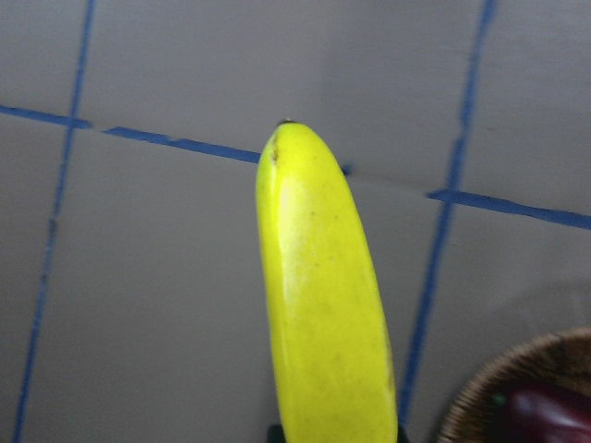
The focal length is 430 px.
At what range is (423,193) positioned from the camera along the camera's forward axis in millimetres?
352

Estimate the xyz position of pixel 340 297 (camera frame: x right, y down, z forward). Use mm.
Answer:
(13, 24, 131)

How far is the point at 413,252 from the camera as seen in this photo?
0.354 meters

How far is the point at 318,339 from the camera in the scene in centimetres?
12.7

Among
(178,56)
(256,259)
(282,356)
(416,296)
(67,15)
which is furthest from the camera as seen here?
(67,15)

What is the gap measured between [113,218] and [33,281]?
0.131 m

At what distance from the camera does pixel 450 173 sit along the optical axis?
1.136 feet

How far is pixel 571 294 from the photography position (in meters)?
0.318

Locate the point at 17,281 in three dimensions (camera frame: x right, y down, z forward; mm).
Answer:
(-322, 71, 490)

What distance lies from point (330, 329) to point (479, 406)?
0.233m

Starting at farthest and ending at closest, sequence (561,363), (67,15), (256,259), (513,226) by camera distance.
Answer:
(67,15)
(256,259)
(513,226)
(561,363)

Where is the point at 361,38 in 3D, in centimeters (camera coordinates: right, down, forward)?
(5.6, -15.8, 37.0)

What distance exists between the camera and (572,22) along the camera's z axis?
321mm

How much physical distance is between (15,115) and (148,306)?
0.919 ft

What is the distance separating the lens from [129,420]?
0.440 metres

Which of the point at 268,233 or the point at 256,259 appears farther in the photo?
the point at 256,259

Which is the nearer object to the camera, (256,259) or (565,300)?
(565,300)

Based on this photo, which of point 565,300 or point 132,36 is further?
point 132,36

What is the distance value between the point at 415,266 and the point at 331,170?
0.225m

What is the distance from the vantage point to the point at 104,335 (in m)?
0.451

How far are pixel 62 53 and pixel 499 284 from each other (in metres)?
0.500

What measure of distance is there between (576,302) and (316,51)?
0.293 m

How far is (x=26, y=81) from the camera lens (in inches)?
19.26
